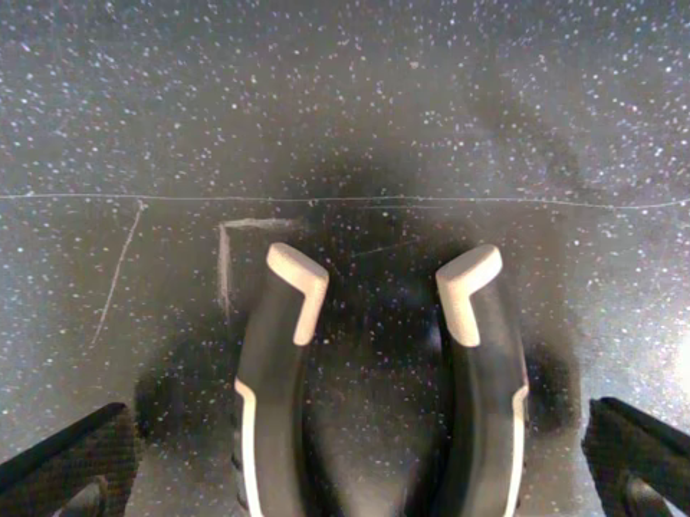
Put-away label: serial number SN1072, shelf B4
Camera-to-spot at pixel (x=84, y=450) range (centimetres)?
8.4 centimetres.

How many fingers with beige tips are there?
There are two fingers with beige tips.

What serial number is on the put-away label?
SN1072

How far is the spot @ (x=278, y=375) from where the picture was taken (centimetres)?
8.4 centimetres.

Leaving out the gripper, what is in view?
A dark speckled surface, pale scratches and a thin pale line

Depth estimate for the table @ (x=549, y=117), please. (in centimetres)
9.7 centimetres.

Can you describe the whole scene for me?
A gripper's dark fingers with beige tips reach over a dark, glossy surface covered in small pale specks. The surface has some light scratches, and a thin pale line runs across it. Nothing is held between the fingers.

